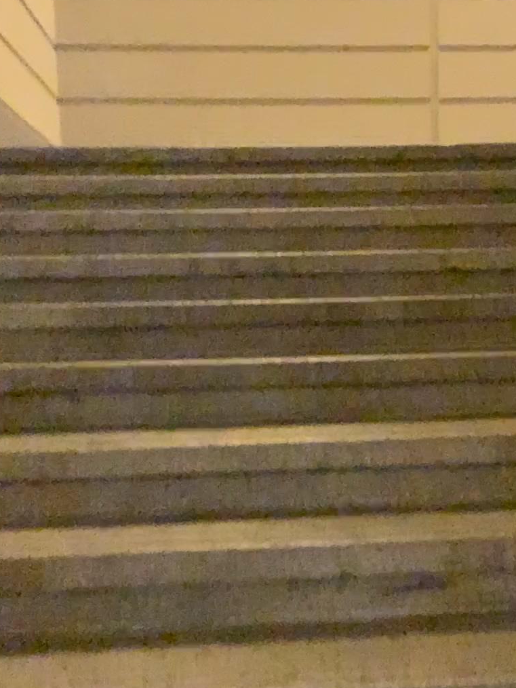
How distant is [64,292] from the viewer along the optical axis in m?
3.16

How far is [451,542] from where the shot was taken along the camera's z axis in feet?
6.60

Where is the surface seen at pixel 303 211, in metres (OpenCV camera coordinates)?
(0.16, -0.46, 3.81)

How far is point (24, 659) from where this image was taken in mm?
1792

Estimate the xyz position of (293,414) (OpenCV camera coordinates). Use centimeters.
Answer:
(8, 17, 253)

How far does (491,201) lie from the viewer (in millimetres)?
3896

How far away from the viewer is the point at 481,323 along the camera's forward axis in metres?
3.02

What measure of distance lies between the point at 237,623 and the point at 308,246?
1.83 meters

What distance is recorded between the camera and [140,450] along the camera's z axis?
2.37 metres

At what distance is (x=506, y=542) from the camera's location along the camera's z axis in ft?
6.58

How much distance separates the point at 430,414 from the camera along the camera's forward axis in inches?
99.8

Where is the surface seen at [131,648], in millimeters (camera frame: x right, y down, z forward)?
(-217, 518, 1841)

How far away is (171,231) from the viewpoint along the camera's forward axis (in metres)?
3.62
